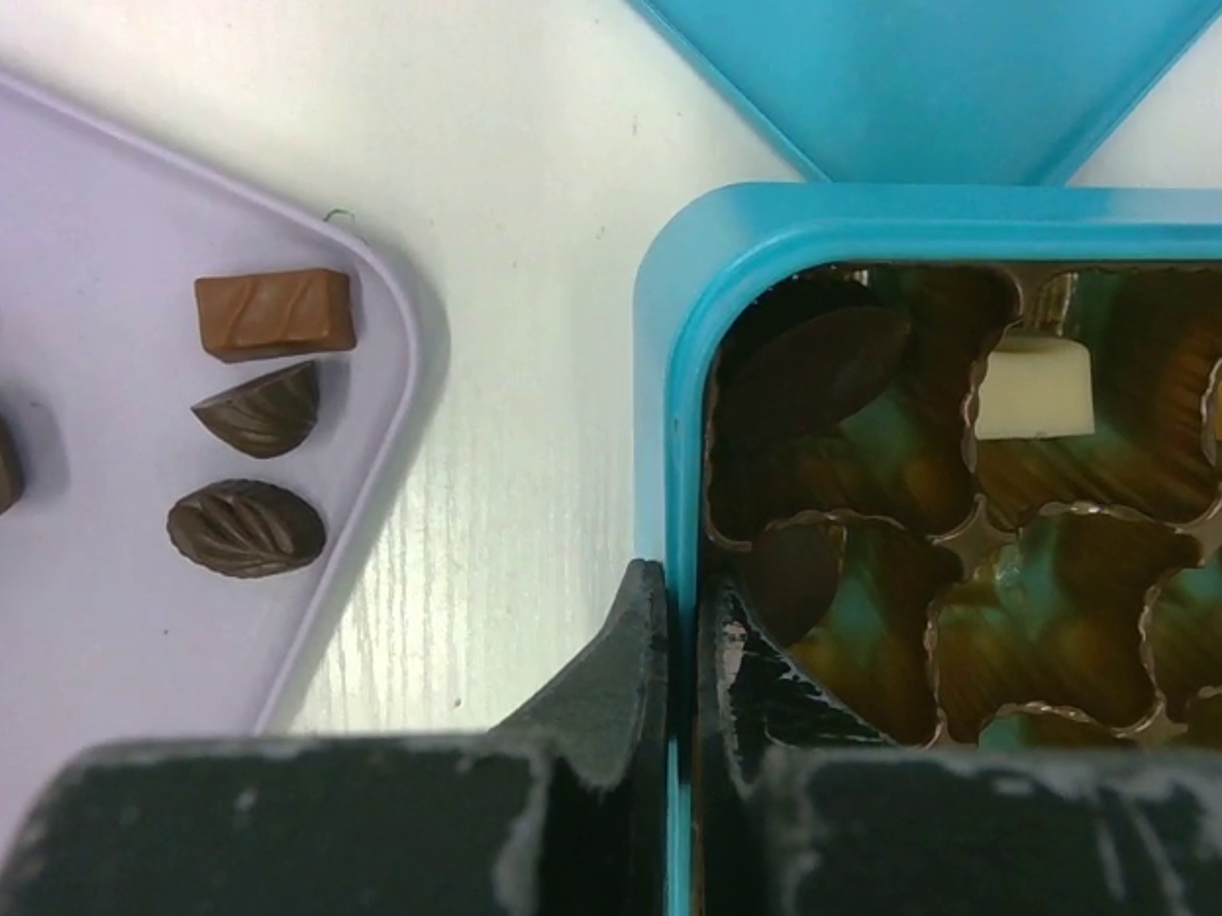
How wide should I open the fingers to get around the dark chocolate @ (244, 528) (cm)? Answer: 2.4
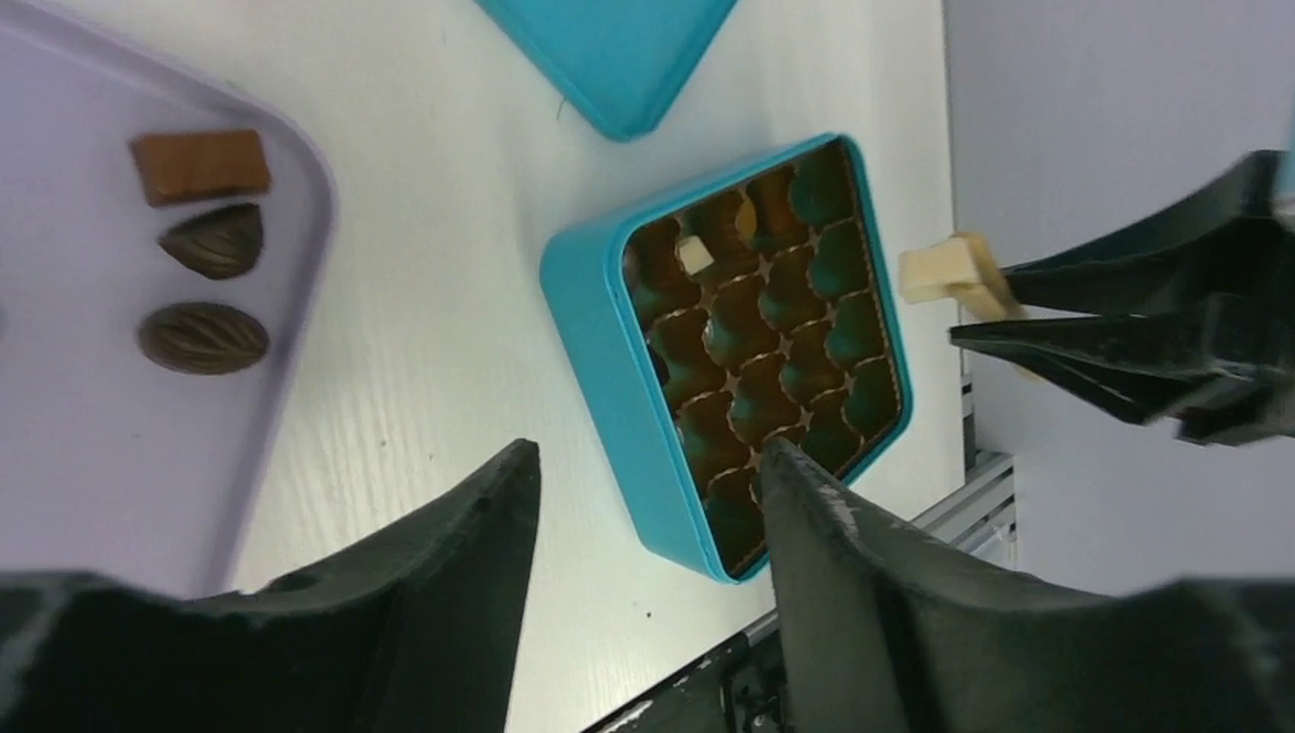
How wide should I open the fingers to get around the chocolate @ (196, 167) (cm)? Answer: 2.0
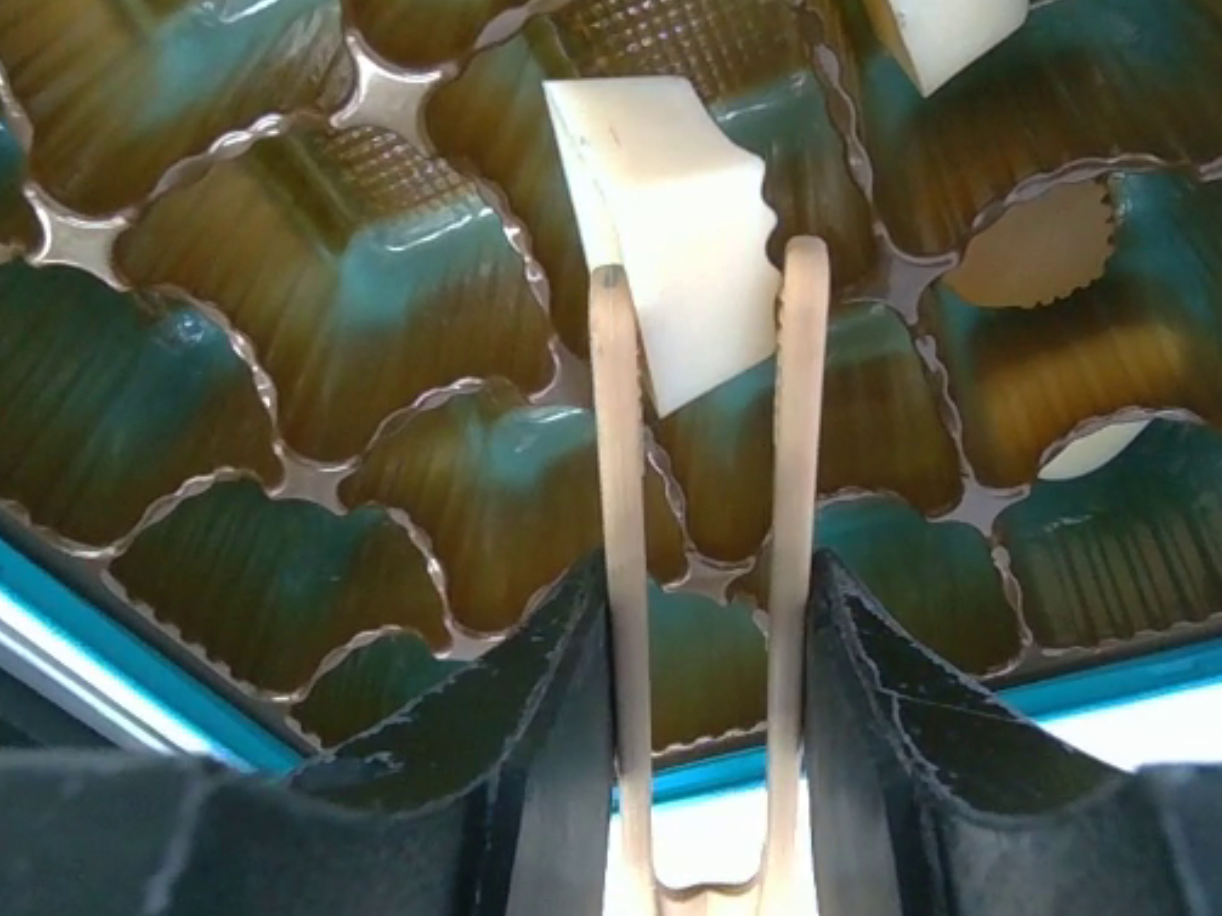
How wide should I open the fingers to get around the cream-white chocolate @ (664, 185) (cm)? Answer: 2.0
